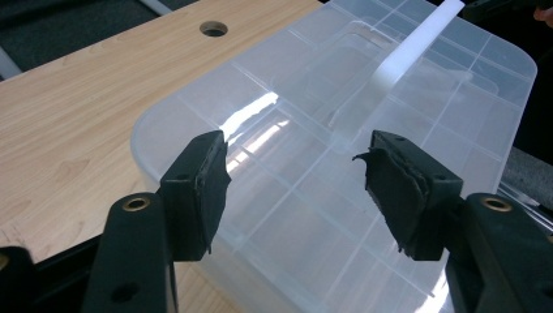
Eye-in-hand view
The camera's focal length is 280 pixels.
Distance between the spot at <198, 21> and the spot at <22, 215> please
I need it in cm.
39.7 centimetres
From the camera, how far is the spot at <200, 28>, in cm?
50.4 centimetres
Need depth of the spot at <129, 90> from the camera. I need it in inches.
15.6 inches
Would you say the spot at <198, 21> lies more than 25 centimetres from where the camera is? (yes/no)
yes
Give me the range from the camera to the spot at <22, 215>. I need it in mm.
287 millimetres
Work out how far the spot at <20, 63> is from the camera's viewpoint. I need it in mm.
1226 millimetres
